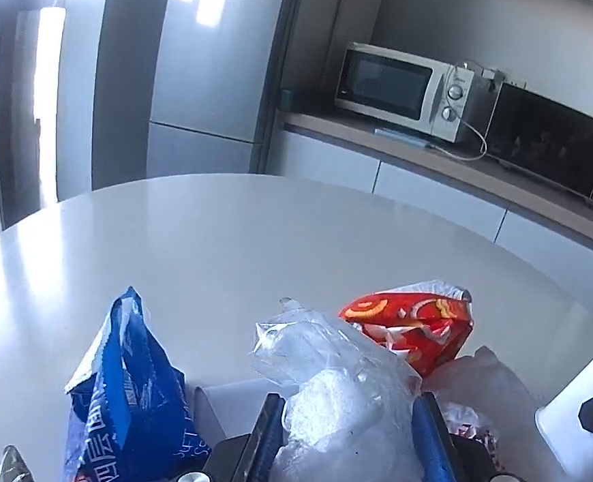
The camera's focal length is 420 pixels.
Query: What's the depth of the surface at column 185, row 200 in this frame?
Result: Somewhere near 55.7 centimeters.
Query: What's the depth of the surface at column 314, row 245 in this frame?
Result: Somewhere near 48.6 centimeters.
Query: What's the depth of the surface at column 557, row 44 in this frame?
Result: Somewhere near 118.5 centimeters.
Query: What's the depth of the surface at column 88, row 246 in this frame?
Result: Somewhere near 41.2 centimeters.
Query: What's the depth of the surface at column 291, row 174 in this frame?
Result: Somewhere near 136.8 centimeters.
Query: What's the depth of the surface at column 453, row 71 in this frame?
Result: Somewhere near 111.6 centimeters.
